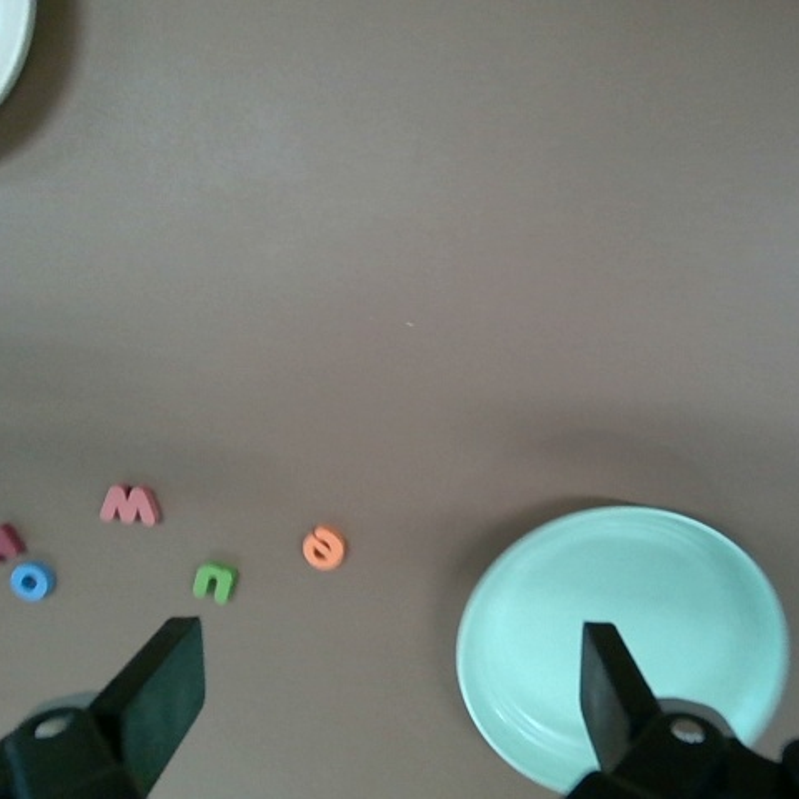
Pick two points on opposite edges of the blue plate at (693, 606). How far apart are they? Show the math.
Real size ≈ 19.8 cm
Edge pixels: (460, 681), (776, 598)
Size in the image = √((776 − 460)² + (681 − 598)²) = 327 px
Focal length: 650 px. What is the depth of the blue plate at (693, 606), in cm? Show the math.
Depth = focal length × real size / size in the image = 650 × 19.8 / 327 = 39.4 cm
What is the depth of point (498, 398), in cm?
39.2
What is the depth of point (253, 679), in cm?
43.8
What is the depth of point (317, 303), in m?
0.387
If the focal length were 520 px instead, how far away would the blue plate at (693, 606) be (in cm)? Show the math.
Depth = focal length × real size / size in the image = 520 × 19.8 / 327 = 31.5 cm
